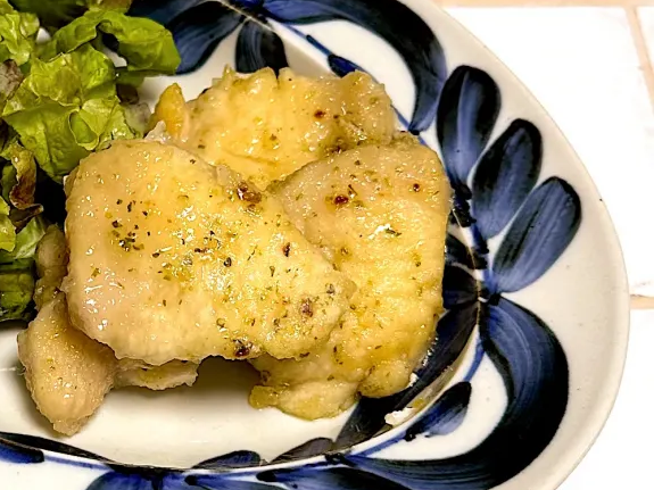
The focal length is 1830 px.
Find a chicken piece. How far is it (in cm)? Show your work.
Position in the image: (383, 271)
Opposite edges: (333, 414), (399, 134)
Apparent size = √((399 - 333)² + (414 - 134)²) = 288 px
Actual size ≈ 7.0 cm
Distance = focal length · actual size / apparent size = 1830 · 7.0 / 288 = 44.5 cm
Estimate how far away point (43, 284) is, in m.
0.458
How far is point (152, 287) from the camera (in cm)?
42.6
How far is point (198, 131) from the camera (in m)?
0.473
